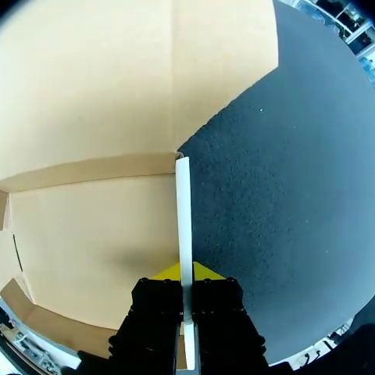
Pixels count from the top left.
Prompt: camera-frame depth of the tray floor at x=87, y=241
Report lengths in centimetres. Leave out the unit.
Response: 9.5

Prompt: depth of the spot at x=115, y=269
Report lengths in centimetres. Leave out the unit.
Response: 9.5

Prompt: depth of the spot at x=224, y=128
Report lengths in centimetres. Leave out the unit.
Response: 10.7

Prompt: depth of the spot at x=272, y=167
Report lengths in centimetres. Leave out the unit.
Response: 10.6

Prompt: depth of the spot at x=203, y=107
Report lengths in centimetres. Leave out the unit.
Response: 10.7

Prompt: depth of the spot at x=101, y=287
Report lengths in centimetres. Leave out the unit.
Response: 9.4

